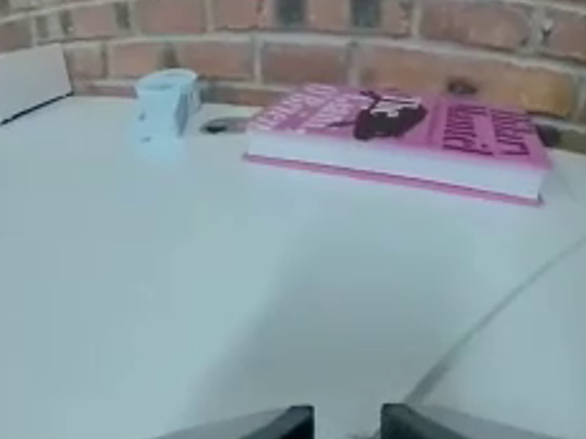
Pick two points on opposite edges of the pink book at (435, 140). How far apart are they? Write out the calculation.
Physical span: about 22.9 cm
Edges: (262, 114), (546, 158)
Apparent span = sqrt((546 - 262)^2 + (158 - 114)^2) = 287 px
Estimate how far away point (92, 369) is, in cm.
14.2
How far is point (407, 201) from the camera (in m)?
0.263
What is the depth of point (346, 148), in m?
0.277
